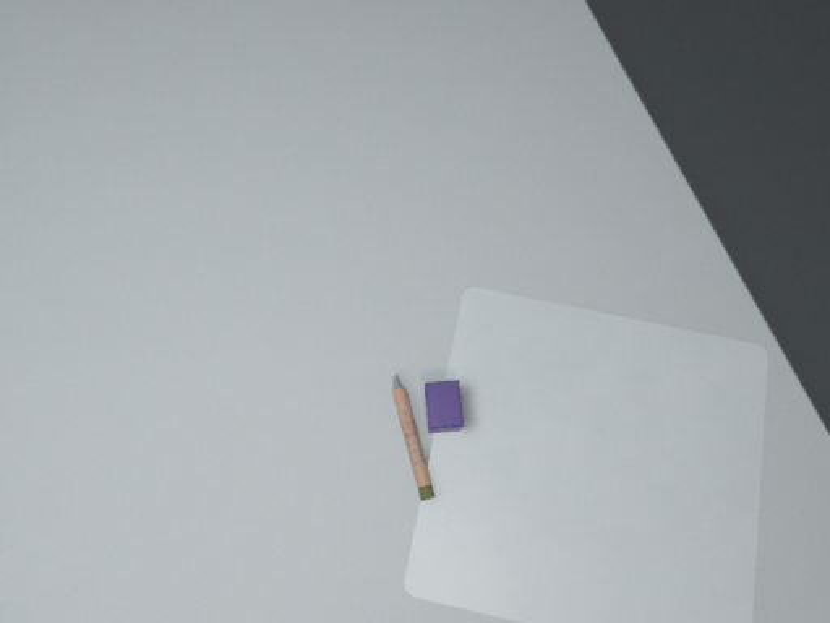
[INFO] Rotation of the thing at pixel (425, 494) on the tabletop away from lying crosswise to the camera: 75°
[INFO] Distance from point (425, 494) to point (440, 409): 6.8cm
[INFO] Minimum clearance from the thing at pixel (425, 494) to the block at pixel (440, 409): 0.8cm
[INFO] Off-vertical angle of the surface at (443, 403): 90°
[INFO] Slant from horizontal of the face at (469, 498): 0°
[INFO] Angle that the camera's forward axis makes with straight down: 16°
